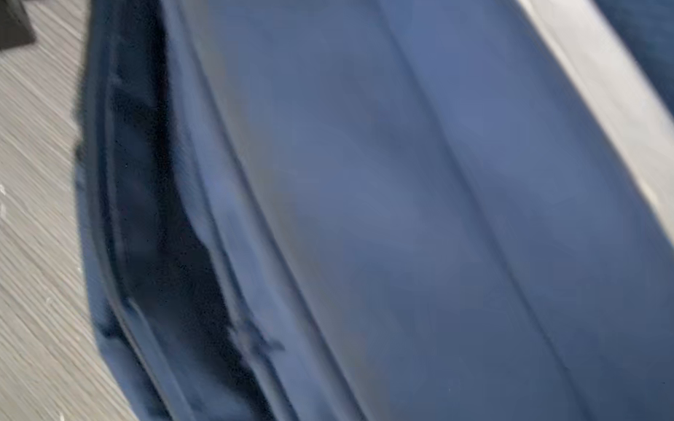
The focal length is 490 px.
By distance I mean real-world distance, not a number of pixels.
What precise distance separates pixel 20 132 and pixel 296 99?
0.879 ft

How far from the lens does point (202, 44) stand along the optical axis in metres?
0.078

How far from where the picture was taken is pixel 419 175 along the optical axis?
6.4 centimetres

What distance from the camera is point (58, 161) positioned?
270 mm

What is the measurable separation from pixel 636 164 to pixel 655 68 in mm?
11

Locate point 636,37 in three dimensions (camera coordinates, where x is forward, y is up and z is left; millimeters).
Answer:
(56, 19, -35)

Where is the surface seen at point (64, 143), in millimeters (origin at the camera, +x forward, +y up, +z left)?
(269, 29, 134)

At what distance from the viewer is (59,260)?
0.268 meters

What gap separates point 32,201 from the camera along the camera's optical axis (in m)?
0.279

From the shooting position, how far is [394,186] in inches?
2.58

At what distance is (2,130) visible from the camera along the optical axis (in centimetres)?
29.3

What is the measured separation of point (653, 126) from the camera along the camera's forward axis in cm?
5.3

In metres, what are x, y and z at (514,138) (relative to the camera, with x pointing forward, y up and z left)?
(0.059, 0.008, -0.022)

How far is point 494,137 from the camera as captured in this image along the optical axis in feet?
0.197
